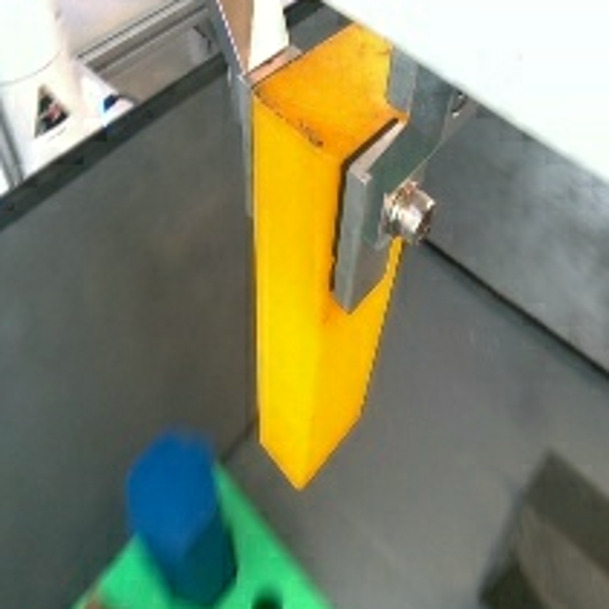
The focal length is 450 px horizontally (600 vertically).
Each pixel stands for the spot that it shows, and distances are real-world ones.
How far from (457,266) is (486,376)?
0.369ft

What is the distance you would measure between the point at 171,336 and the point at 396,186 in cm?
28.1

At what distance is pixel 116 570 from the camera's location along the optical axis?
0.981ft

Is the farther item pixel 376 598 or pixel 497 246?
pixel 497 246

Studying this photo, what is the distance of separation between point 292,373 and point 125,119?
26.4 cm

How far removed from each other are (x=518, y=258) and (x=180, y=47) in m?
0.76

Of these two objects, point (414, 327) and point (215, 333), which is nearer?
point (215, 333)

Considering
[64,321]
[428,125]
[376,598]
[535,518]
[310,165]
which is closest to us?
[428,125]

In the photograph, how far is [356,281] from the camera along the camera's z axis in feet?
0.47

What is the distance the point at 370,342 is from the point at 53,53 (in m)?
0.41

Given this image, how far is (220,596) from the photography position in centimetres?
29.0

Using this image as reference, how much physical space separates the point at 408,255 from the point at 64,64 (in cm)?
39.8

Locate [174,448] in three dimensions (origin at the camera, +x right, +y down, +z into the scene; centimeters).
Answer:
(-7.0, 5.8, 23.7)

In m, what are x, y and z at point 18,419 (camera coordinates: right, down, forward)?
(-0.197, 0.060, 0.298)

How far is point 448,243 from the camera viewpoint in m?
0.52

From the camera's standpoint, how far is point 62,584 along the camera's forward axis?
0.31 m

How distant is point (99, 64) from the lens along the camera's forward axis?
75.4 cm

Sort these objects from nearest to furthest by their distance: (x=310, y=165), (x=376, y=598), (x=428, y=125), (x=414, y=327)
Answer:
(x=428, y=125), (x=310, y=165), (x=376, y=598), (x=414, y=327)

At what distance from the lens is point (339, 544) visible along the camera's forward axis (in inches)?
14.41

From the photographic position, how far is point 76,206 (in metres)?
0.32

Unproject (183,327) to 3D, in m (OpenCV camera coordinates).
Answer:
(-0.100, 0.015, 0.370)

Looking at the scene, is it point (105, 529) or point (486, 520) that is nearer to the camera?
point (105, 529)

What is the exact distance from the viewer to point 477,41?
75mm
